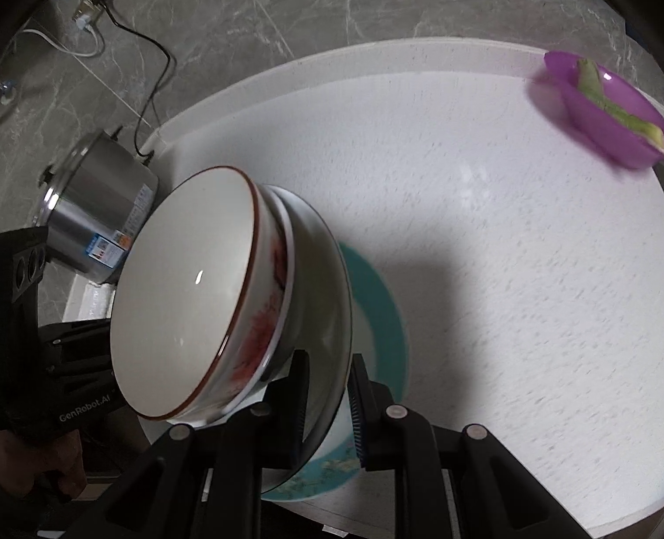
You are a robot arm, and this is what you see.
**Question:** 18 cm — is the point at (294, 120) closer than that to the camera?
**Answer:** no

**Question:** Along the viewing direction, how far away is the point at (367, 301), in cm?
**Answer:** About 19 cm.

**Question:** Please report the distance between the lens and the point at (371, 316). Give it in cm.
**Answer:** The camera is 19 cm from the point at (371, 316).

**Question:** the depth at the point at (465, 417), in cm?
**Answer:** 15 cm, roughly.

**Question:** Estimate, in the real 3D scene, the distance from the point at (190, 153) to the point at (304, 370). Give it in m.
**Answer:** 0.59 m or so.

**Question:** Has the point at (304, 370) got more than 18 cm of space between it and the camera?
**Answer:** no

